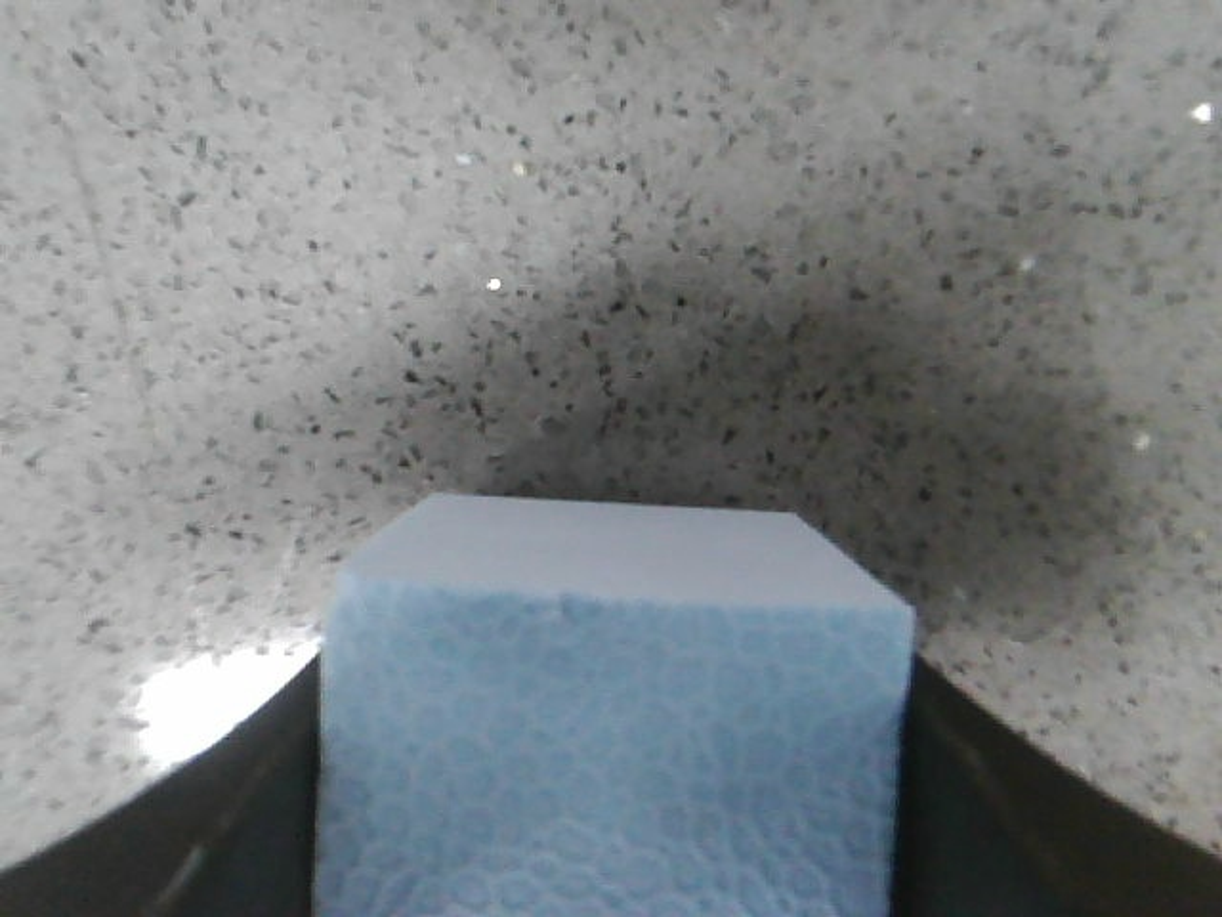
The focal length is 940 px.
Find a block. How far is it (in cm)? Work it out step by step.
Pixel: (600, 707)
Endpoints: (321, 703), (899, 722)
Span in pixels = sqrt((899 - 321)^2 + (722 - 703)^2) = 578 px
Actual span ≈ 5.8 cm
Depth = focal length * actual span / span in pixels = 940 * 5.8 / 578 = 9.4 cm
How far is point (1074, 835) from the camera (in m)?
0.07
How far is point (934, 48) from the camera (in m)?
0.15
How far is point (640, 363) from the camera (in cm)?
15.8
